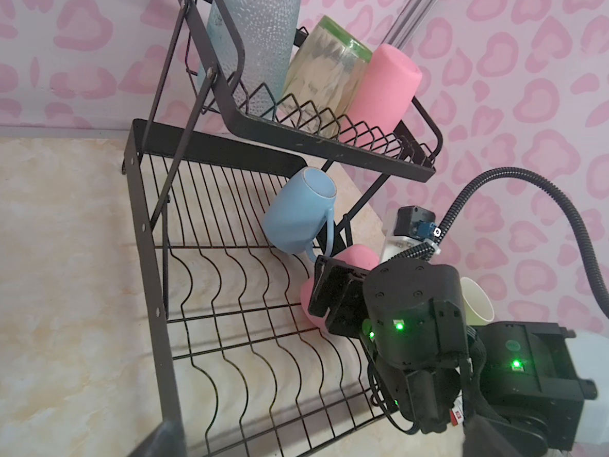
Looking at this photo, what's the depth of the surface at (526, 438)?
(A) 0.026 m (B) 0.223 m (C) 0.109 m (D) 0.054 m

(B) 0.223 m

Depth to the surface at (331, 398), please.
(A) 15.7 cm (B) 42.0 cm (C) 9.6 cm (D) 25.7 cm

(B) 42.0 cm

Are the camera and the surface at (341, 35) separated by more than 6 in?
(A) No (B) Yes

(B) Yes

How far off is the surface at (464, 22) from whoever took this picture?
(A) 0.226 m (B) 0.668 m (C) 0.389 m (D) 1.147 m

(B) 0.668 m

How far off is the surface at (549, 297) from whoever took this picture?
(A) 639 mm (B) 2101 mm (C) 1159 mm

(A) 639 mm

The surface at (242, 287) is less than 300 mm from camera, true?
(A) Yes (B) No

(B) No

